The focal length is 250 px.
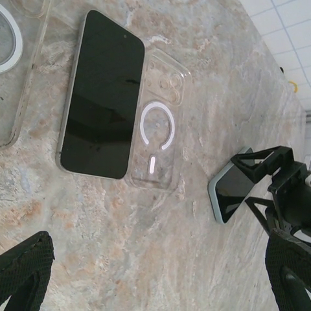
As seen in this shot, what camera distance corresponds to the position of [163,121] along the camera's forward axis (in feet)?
0.989

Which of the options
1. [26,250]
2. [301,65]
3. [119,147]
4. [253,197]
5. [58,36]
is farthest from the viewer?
[301,65]

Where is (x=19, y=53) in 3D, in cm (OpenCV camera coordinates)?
(-10.1, -7.6, 18.7)

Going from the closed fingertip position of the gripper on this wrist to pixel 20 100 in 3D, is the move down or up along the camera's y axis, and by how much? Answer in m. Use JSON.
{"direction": "up", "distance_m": 0.074}

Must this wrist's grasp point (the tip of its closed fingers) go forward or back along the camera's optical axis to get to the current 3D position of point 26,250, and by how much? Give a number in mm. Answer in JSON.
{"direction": "back", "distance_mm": 18}

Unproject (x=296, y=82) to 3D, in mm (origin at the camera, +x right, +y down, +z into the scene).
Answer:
(379, -196, 677)

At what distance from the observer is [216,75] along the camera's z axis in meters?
0.390

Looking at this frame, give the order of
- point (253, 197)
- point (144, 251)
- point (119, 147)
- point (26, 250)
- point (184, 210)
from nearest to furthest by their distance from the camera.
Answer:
point (26, 250) < point (119, 147) < point (144, 251) < point (184, 210) < point (253, 197)

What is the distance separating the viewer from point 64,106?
8.41 inches

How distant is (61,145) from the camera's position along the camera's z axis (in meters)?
0.205

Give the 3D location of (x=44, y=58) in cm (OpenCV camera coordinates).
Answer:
(-8.9, -7.7, 20.2)

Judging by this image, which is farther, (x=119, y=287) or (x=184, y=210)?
(x=184, y=210)

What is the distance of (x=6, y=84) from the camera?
18.1 centimetres

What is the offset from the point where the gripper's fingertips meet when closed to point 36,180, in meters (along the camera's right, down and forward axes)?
(-0.094, -0.014, 0.101)

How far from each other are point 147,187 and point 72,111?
11.7 cm

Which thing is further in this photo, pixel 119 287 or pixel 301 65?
pixel 301 65

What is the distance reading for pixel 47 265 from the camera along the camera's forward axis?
92 mm

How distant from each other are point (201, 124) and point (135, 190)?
0.147 meters

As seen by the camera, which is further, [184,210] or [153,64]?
[184,210]

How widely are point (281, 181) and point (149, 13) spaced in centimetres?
25.9

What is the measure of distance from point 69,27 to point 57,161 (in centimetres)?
11.6

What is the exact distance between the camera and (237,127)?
1.434ft

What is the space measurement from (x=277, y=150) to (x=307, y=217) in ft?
0.303

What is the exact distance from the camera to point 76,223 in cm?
21.9

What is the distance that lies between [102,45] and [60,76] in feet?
0.161

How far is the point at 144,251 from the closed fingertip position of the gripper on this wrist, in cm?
19.5

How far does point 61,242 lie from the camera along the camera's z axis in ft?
0.687
